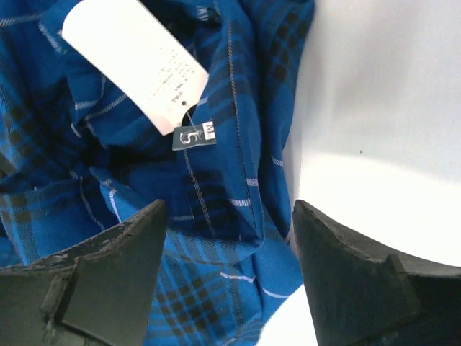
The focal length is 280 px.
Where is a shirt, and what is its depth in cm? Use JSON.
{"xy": [85, 161], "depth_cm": 20.5}
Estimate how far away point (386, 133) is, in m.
0.159
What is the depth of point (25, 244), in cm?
17.1
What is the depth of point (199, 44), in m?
0.193
